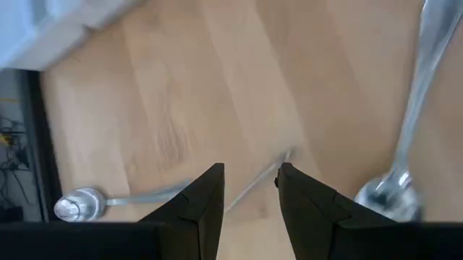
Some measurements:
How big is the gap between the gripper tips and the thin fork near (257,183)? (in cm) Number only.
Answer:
8.5
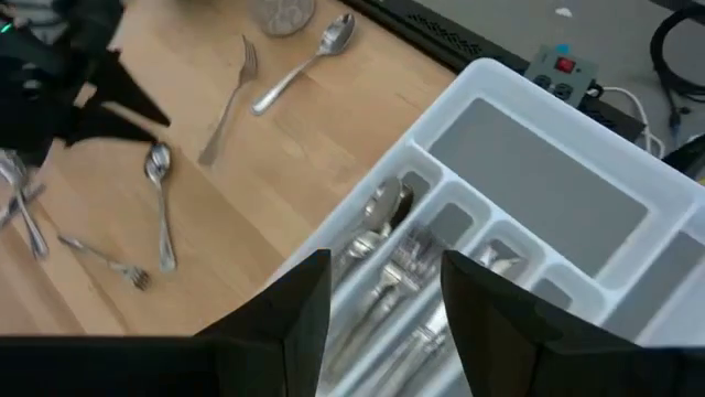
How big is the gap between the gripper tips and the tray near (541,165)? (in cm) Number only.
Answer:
34.1
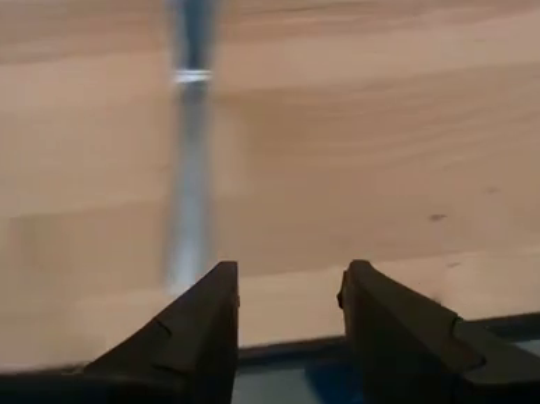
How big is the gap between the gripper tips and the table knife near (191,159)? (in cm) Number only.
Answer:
11.3
